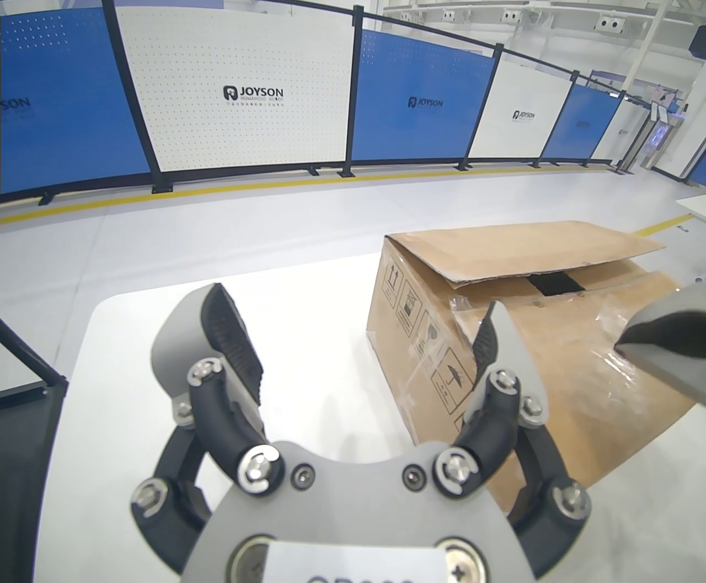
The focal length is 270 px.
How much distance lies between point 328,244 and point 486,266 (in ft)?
4.746

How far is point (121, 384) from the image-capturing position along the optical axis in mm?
287

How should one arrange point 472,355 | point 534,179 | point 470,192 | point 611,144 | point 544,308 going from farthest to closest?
point 611,144
point 534,179
point 470,192
point 544,308
point 472,355

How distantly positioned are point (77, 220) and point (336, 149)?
188.8 cm

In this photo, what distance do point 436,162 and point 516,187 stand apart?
0.895 m

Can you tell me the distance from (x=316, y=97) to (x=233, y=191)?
0.944 metres

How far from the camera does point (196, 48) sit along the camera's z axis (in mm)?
1460

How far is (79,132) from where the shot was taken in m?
1.431

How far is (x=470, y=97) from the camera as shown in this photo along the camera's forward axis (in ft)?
8.078

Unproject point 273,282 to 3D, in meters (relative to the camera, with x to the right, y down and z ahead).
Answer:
(-0.143, -0.016, 0.437)

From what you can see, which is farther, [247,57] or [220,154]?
[220,154]

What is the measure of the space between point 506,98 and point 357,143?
1.689m

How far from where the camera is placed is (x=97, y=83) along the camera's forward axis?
1333 millimetres

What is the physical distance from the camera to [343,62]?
72.80 inches

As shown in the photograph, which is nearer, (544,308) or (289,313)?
(544,308)

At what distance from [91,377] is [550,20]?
6.549 m

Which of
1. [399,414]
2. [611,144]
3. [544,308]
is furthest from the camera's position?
[611,144]

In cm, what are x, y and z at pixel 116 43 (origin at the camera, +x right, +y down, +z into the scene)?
(-134.0, -136.1, 126.4)

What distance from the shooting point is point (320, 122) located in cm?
206.9

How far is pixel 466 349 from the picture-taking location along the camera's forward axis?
18.0cm

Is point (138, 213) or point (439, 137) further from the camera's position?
point (439, 137)

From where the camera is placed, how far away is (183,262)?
1334 mm

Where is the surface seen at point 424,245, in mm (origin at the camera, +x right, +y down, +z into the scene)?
(61, -43, 244)
